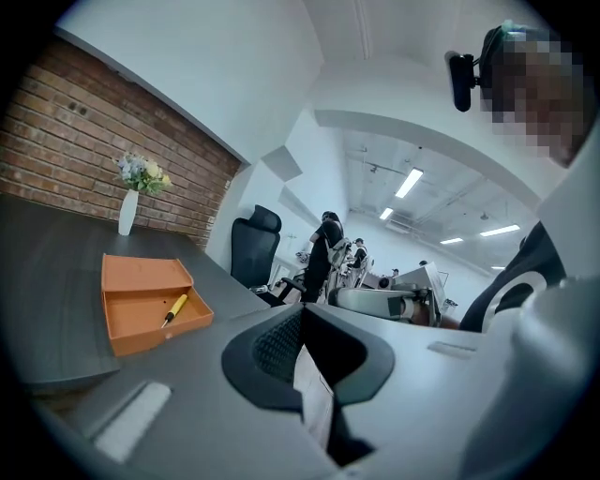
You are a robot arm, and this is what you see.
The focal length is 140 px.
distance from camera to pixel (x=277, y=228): 1.26 meters
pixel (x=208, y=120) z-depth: 0.56 meters
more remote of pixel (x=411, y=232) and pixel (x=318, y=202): pixel (x=411, y=232)
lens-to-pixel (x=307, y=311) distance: 0.10 meters
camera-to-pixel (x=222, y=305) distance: 0.41 meters
